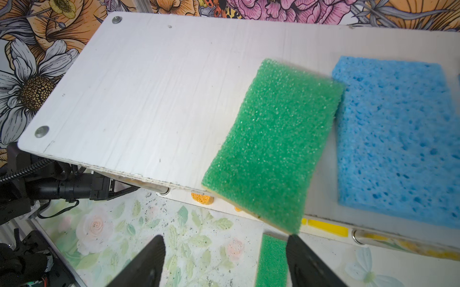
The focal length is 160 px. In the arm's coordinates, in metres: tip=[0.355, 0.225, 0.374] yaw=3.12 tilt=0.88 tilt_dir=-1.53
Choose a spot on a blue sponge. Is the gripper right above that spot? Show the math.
Blue sponge: at (395, 139)
Where the gripper would land: (235, 231)
Error right in the image ~ 0.121 m
Error up in the image ~ 0.060 m
Image right, in the arm's axes = (cos(yaw), sin(yaw)) = (cos(3.12), sin(3.12)) = (-1.000, 0.022)
Image up, in the arm's axes = (-sin(yaw), cos(yaw)) = (-0.022, -1.000)
Move = error right * image right + error up * image up = 0.121 * (-1.000, 0.022) + 0.060 * (-0.022, -1.000) = (-0.122, -0.057) m
Goal = tip + move = (0.355, 0.225) + (-0.122, -0.057) = (0.233, 0.168) m
Distance to move = sqrt((-0.122)**2 + (-0.057)**2) = 0.135 m
Lined up (within 0.02 m)? 0.135 >= 0.02, so no
